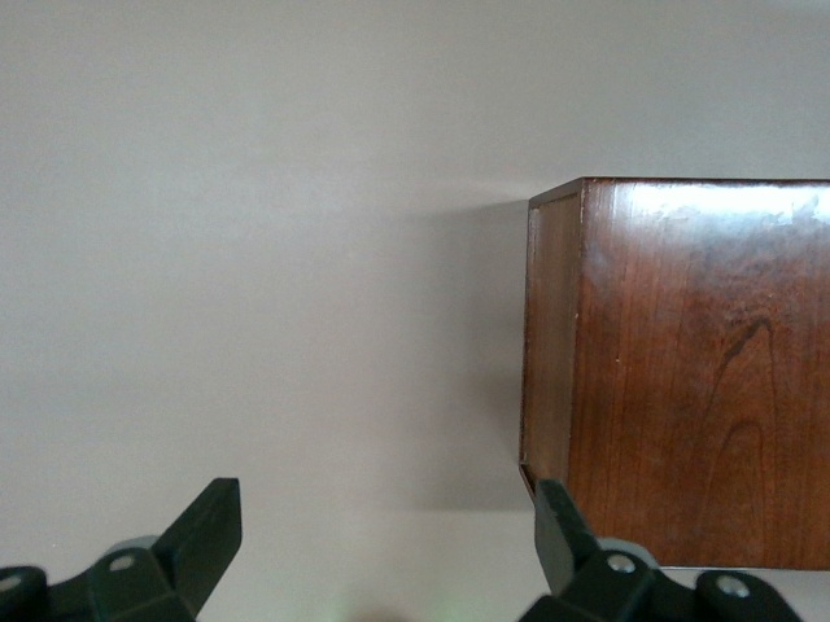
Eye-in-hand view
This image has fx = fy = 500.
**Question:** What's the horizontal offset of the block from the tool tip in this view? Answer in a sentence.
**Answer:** Lining my fingers up with the block takes a sideways move of 228 millimetres to the right.

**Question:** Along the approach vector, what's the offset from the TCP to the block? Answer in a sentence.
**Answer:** The along-axis distance from the fingertips to the block works out to 259 millimetres.

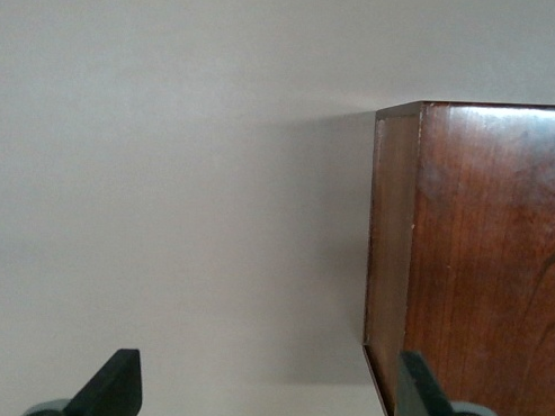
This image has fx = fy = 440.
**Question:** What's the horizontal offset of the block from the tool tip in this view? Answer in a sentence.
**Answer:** Lining my fingers up with the block takes a sideways move of 211 millimetres to the right.

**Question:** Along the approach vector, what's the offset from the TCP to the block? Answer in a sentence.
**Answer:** The along-axis distance from the fingertips to the block works out to 243 millimetres.

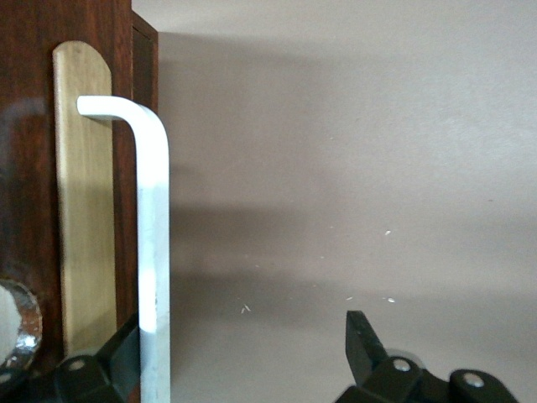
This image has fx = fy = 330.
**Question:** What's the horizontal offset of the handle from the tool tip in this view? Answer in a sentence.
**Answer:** Lining my fingers up with the handle takes a sideways move of 56 millimetres to the left.

